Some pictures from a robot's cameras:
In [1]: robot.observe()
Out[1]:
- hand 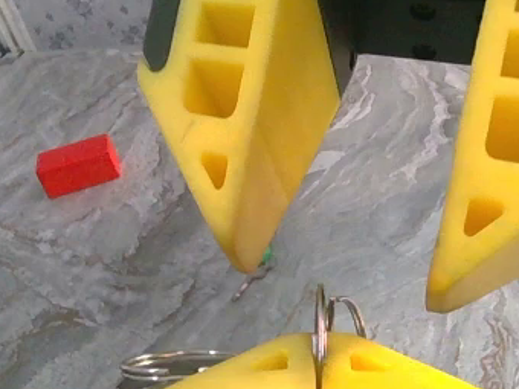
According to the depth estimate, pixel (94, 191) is 0.506 meters from the camera.
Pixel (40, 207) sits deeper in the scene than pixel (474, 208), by 0.417 meters.
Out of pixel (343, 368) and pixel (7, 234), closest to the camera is pixel (343, 368).
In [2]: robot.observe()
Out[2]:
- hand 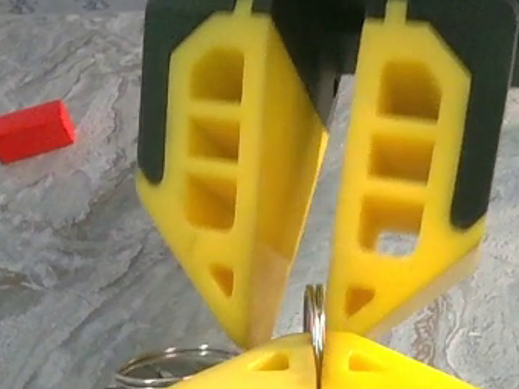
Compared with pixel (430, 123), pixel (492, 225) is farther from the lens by 0.267 meters.
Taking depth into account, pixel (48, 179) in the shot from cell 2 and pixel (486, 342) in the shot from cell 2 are 0.342 meters apart.
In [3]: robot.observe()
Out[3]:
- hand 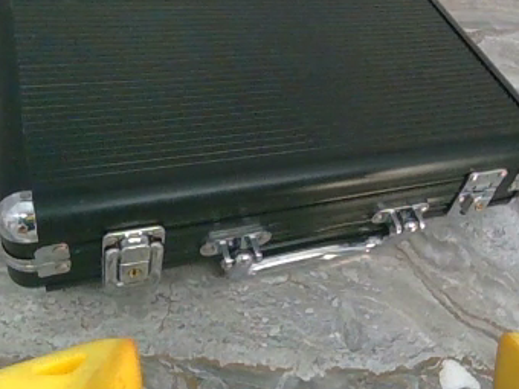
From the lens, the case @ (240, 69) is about 0.326 meters away.
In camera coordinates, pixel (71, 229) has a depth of 0.255 meters.
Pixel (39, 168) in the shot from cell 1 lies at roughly 0.497 meters from the camera.
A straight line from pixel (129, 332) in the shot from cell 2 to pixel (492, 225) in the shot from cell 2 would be 0.227 meters long.
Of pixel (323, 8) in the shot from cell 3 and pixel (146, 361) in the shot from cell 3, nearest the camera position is pixel (146, 361) in the shot from cell 3.
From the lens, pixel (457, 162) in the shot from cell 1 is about 0.089 meters away.
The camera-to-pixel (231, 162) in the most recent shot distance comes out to 0.282 meters.
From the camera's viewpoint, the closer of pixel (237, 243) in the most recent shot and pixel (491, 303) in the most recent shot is pixel (237, 243) in the most recent shot.
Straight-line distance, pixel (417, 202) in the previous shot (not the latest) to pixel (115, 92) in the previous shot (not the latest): 0.501 meters.
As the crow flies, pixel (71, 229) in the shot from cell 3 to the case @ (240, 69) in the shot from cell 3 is 0.128 meters.
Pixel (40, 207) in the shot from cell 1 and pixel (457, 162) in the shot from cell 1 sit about 0.466 meters from each other.
